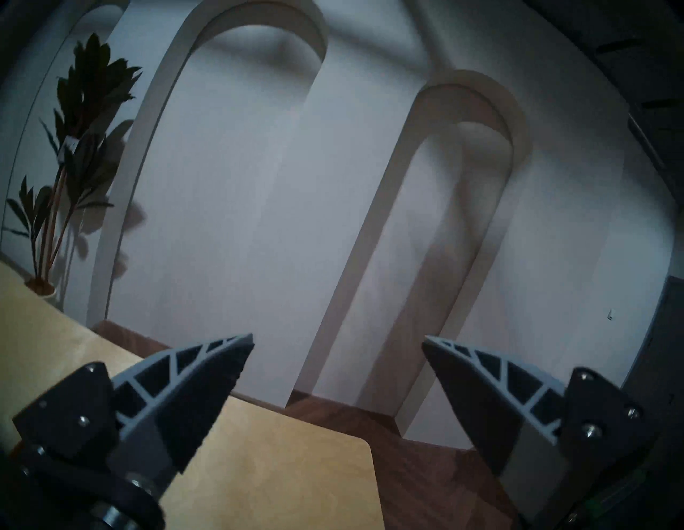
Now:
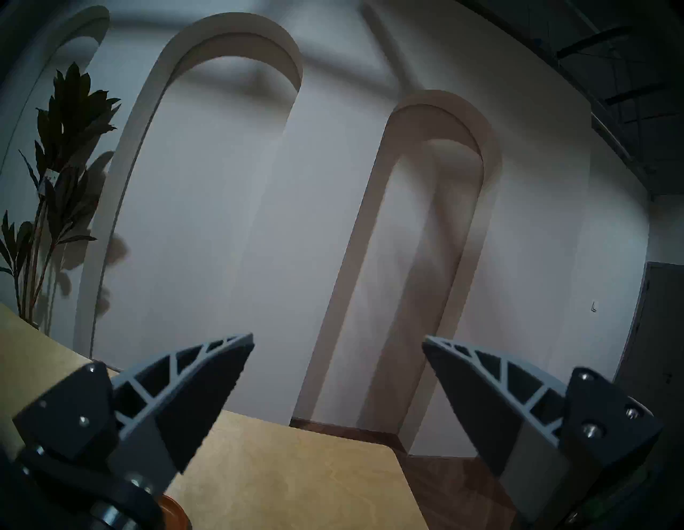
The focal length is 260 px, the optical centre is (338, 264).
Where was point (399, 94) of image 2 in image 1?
[429, 72]
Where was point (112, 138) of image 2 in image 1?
[131, 107]
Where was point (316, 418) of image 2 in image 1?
[317, 392]
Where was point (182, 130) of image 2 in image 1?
[203, 100]
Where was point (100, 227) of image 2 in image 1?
[118, 194]
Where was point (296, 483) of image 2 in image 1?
[264, 468]
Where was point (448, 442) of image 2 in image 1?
[443, 432]
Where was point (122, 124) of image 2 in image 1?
[142, 93]
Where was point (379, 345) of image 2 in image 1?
[385, 329]
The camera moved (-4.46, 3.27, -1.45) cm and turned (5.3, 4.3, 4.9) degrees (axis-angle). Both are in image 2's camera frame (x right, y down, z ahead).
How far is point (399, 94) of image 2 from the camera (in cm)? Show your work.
In image 1: (429, 72)
Lens distortion: too large to triangulate
Depth ≈ 136.5 cm
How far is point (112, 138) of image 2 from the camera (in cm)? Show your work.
In image 1: (131, 107)
Lens distortion: too large to triangulate
Depth ≈ 110.2 cm
